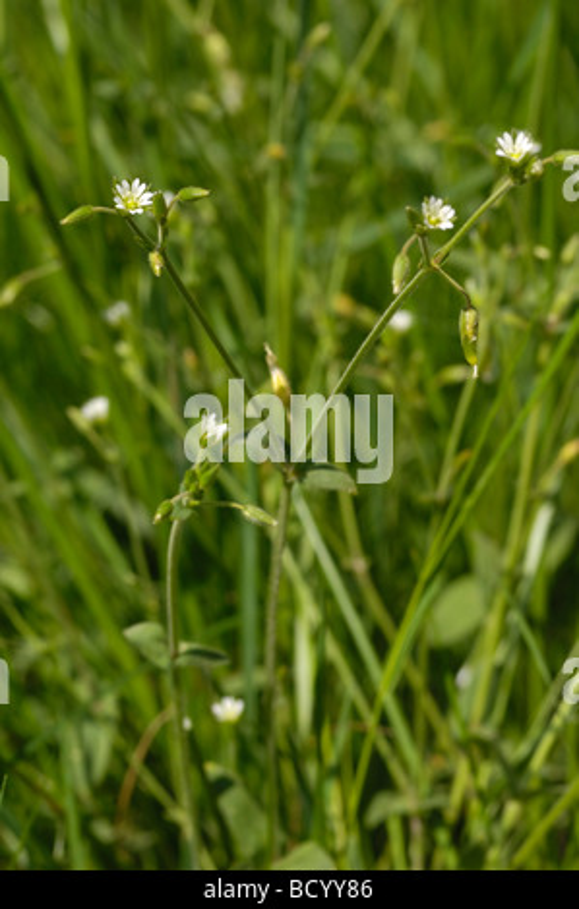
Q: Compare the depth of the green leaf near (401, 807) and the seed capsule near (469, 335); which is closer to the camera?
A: The seed capsule
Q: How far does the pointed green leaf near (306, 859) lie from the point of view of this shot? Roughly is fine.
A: 33 cm
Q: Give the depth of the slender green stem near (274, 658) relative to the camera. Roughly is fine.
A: 32 cm
